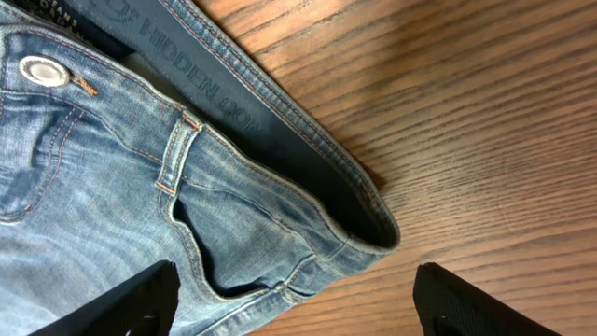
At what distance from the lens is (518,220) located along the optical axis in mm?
149

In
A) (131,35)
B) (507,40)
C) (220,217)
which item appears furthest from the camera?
(220,217)

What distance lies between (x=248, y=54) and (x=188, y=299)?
17.3 cm

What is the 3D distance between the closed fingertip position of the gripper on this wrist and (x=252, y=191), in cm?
7.1

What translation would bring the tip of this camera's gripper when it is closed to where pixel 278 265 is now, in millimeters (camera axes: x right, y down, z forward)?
(-10, 25, 88)

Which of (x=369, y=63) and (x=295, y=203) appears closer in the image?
(x=369, y=63)

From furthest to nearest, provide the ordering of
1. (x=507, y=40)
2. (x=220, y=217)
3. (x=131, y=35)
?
(x=220, y=217) > (x=131, y=35) > (x=507, y=40)

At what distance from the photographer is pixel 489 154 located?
13.4 cm

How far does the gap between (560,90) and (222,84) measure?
5.47 inches

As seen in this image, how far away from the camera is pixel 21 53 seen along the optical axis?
0.143m

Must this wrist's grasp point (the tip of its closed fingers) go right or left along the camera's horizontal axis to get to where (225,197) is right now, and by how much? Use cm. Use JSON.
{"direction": "left", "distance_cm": 3.8}

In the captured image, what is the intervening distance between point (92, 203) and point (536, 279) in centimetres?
26.7

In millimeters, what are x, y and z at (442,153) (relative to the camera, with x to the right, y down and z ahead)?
(67, -6, 139)

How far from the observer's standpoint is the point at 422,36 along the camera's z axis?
116mm

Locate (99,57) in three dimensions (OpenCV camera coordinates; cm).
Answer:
(-9.0, -5.0, 13.7)

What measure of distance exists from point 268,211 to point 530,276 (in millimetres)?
148

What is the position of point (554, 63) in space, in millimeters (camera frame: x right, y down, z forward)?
(97, -38, 112)

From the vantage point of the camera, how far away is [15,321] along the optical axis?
299 mm

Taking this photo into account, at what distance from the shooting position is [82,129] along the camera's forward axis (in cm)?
16.4

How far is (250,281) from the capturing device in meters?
0.194

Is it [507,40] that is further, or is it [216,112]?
[216,112]

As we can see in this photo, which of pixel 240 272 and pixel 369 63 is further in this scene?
pixel 240 272

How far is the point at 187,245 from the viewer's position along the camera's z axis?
0.191 meters

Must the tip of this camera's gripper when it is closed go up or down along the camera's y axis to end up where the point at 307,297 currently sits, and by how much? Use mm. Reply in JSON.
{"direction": "down", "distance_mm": 48}

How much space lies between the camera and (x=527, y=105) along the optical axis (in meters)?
0.121

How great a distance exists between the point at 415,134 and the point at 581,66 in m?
0.062

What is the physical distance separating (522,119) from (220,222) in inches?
6.15
